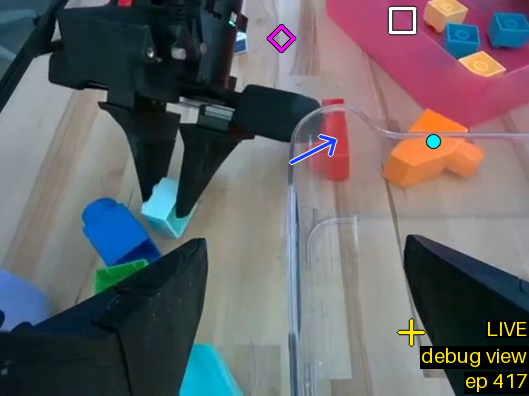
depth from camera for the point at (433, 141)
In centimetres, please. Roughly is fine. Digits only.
28
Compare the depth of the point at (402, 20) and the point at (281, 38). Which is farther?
point at (281, 38)
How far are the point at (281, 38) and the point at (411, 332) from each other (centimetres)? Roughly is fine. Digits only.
34
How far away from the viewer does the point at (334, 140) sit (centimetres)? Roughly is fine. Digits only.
28
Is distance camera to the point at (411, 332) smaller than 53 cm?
Yes.
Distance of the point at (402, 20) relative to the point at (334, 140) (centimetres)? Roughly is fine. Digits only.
13
